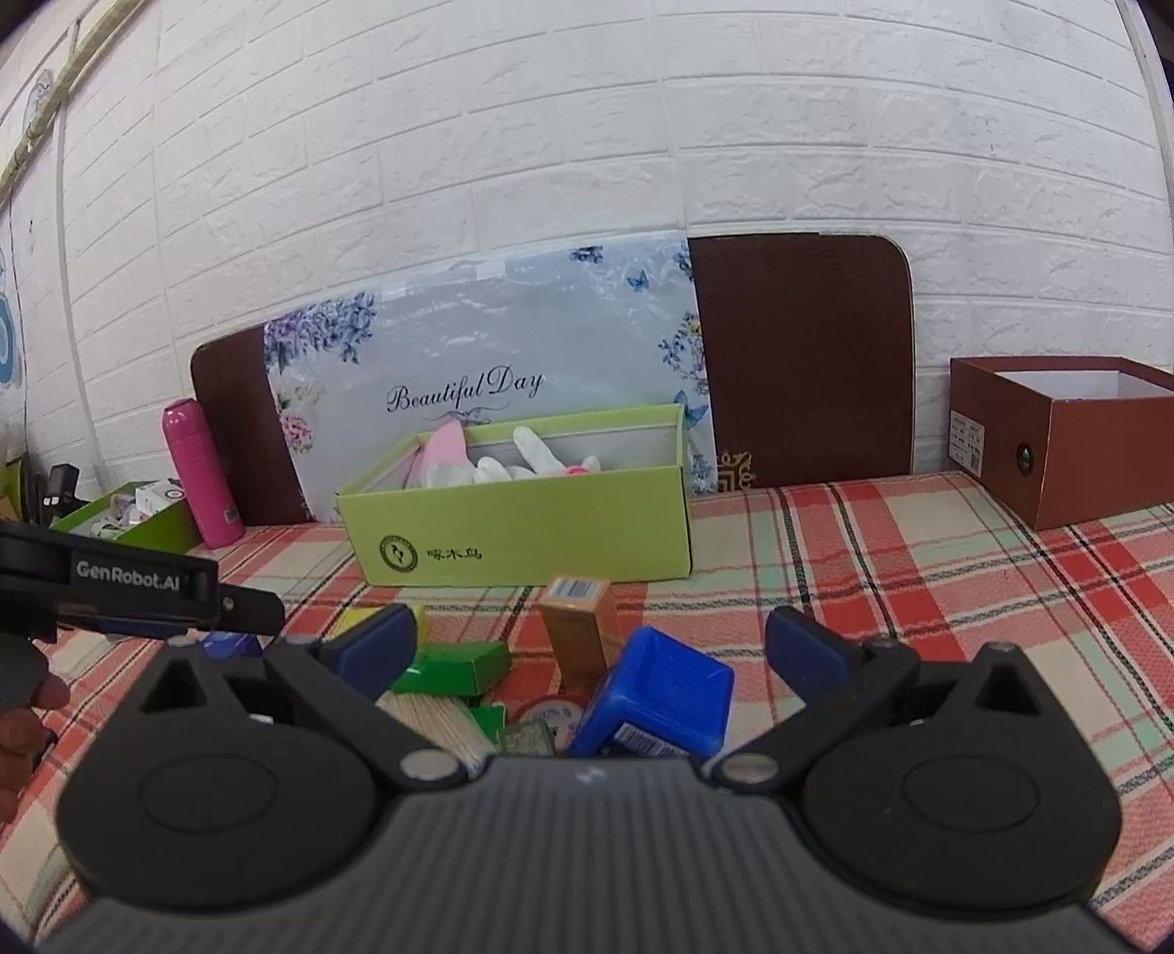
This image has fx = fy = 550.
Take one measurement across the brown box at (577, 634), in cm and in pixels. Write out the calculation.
Real size ≈ 3.6 cm
Opposite edges: (551, 643), (617, 621)
Apparent size = √((617 - 551)² + (643 - 621)²) = 70 px
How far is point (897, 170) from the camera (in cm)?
40.6
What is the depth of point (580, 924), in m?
0.04
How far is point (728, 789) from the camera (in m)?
0.06
